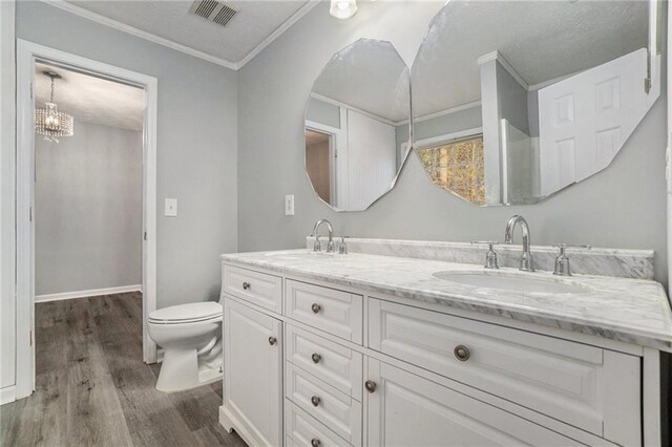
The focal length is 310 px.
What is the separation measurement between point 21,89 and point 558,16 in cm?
269

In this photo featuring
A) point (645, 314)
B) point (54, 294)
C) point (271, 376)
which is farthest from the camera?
point (54, 294)

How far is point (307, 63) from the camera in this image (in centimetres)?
203

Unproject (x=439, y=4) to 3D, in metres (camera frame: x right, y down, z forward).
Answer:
(0.44, -0.93, 1.33)

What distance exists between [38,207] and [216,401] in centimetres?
384

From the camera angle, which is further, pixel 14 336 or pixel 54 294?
pixel 54 294

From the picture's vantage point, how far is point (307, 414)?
1.07 meters

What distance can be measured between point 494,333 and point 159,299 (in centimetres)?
235

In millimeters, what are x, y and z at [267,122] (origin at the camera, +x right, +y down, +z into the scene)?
(-521, -768, 2381)

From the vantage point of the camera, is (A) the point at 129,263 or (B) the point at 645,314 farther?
(A) the point at 129,263

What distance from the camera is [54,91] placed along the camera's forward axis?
3252 mm

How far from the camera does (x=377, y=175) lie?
159 centimetres

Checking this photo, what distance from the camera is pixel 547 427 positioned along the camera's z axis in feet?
1.87

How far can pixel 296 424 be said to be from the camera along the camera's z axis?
1.12 meters

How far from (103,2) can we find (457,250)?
2.55m

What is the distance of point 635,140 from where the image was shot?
91 cm

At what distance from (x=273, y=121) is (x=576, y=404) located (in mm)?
2248

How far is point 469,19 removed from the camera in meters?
1.26

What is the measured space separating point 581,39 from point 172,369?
2502 mm

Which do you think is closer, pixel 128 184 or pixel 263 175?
pixel 263 175

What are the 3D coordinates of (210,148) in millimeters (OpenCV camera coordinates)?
(-1036, -620, 2594)

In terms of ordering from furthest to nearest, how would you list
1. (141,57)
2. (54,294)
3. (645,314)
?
(54,294) → (141,57) → (645,314)

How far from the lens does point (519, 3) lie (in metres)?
1.14
